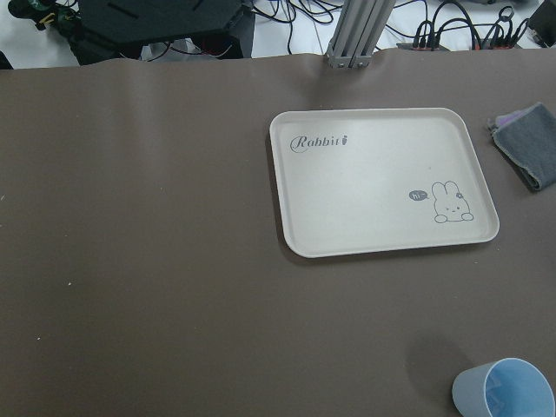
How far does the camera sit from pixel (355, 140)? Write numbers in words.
Sixty centimetres.

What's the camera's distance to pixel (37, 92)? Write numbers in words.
Fifty-six centimetres.

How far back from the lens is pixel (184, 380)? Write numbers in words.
Forty-four centimetres.

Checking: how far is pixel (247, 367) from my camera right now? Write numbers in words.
Forty-six centimetres.

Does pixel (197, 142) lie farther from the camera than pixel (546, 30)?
No.

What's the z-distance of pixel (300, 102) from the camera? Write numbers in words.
Sixty-one centimetres.

